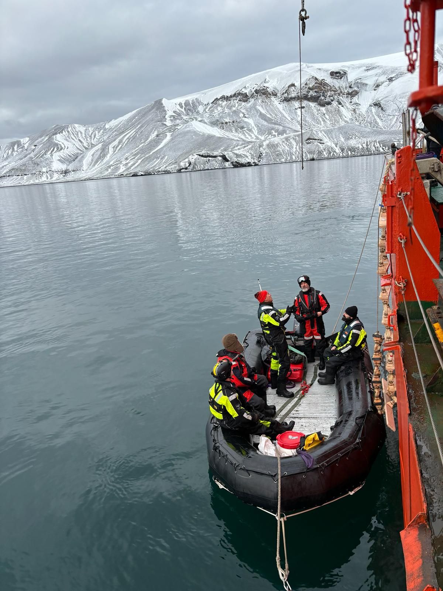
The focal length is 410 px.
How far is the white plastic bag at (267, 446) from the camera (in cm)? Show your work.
Edges: (266, 437), (266, 455)
Real size ≈ 27.3 cm
Size in the image = 455 - 437 = 18 px
Depth = focal length * real size / size in the image = 410 * 27.3 / 18 = 621.8 cm
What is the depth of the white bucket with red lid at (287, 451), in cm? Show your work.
Edges: (275, 445), (296, 453)
Real size ≈ 32.7 cm
Size in the image = sqrt((296 - 275)^2 + (453 - 445)^2) = 22 px
Depth = focal length * real size / size in the image = 410 * 32.7 / 22 = 609.4 cm
